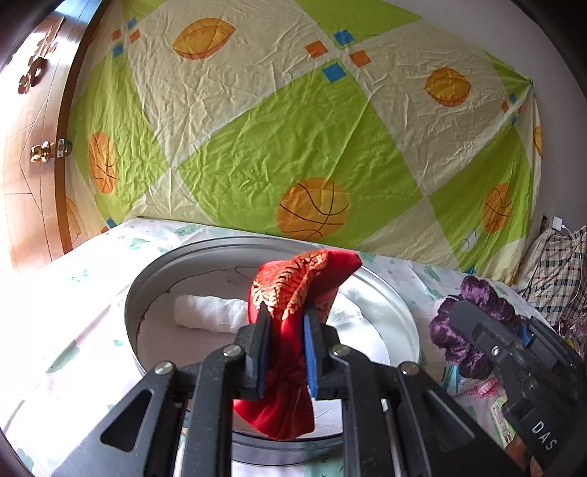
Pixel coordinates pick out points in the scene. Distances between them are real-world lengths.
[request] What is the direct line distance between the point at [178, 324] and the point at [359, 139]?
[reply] 42.8 cm
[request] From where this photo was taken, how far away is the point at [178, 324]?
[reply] 20.1 cm
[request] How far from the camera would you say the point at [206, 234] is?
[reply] 46.1 cm
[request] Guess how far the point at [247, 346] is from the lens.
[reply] 8.4 cm
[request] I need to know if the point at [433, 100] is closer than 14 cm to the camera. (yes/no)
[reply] no
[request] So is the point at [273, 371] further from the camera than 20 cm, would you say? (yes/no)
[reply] no
